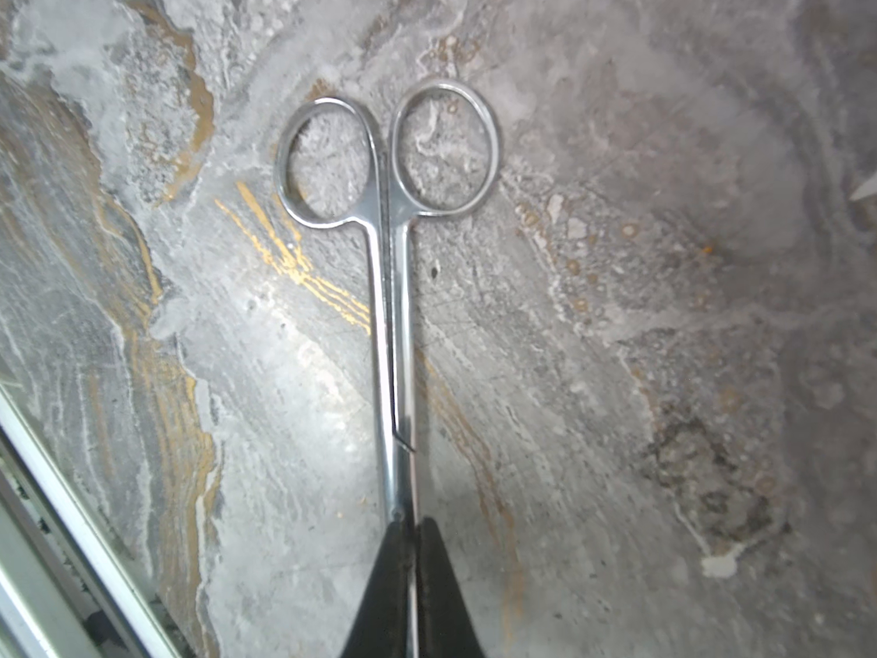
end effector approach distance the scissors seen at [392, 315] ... 1.2in
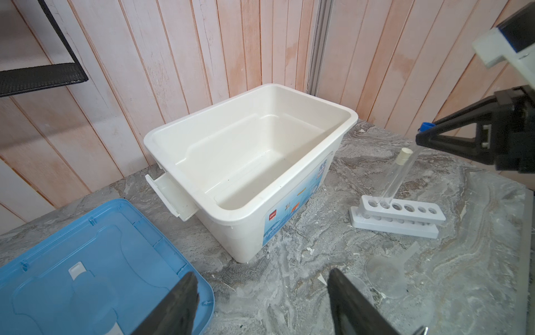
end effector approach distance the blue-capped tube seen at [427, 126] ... 8.0in
